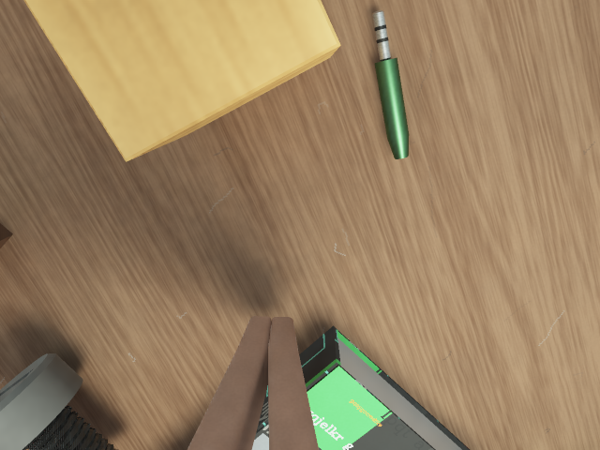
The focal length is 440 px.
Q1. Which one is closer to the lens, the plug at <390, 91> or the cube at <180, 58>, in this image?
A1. cube

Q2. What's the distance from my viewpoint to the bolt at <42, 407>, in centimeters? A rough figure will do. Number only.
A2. 15

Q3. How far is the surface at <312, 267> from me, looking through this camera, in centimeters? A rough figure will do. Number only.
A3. 16

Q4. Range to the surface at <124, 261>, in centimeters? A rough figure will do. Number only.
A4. 16

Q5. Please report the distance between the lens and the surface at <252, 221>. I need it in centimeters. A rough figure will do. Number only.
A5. 16

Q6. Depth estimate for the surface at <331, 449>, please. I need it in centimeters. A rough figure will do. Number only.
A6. 16

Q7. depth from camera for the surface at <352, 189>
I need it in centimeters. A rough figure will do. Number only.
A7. 15

